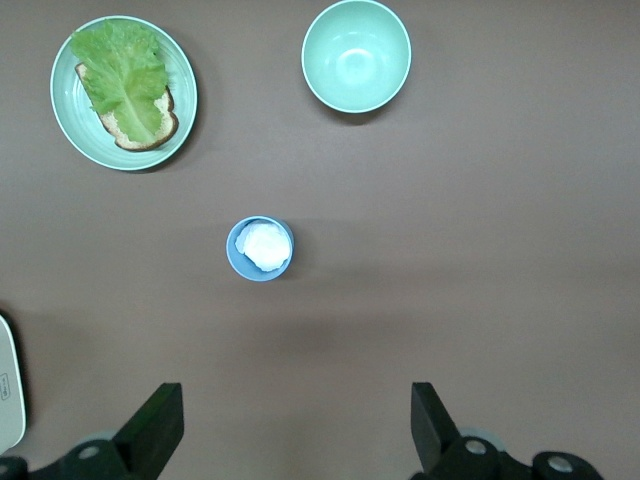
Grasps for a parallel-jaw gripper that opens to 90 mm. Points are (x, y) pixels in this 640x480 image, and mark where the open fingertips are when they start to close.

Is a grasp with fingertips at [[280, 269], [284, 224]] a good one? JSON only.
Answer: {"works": false, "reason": "too_narrow"}

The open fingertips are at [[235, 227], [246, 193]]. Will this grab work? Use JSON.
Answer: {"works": false, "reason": "finger_hits_object"}

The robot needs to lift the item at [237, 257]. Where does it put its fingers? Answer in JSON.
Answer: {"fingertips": [[264, 209], [288, 272]]}

